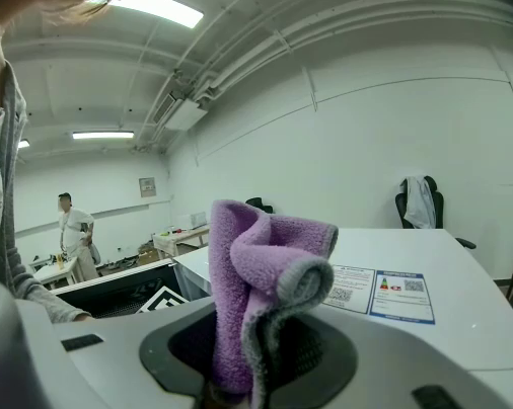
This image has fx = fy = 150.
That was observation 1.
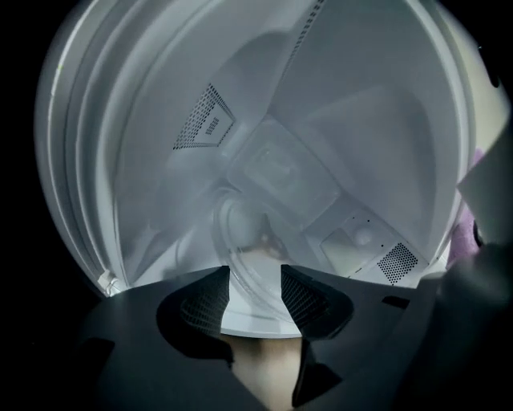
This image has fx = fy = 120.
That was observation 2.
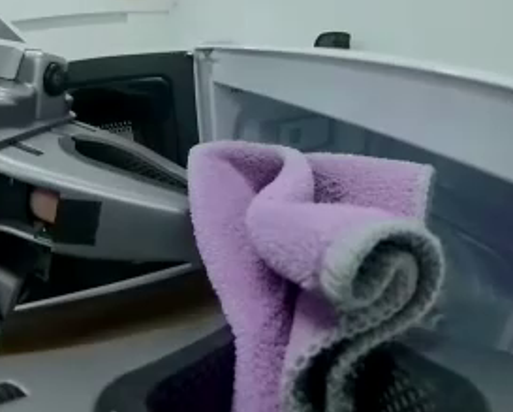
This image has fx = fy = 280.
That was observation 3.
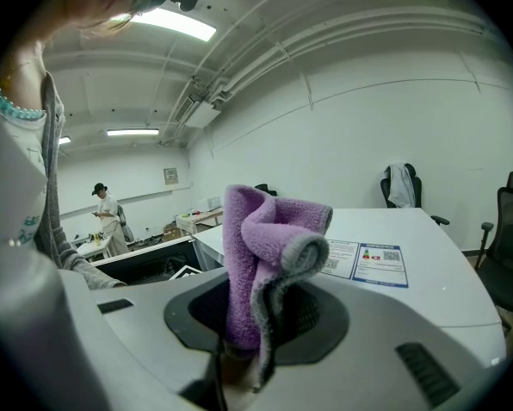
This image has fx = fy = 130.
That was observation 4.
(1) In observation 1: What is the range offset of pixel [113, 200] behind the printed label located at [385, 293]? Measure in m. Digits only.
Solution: 3.03
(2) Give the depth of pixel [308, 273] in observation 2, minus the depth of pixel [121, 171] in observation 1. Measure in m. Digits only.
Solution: -3.25
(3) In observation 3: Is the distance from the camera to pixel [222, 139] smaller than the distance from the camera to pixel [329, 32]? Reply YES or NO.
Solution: YES
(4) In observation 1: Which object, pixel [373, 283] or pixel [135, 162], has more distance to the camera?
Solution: pixel [135, 162]
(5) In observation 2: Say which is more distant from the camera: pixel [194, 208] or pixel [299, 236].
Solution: pixel [299, 236]
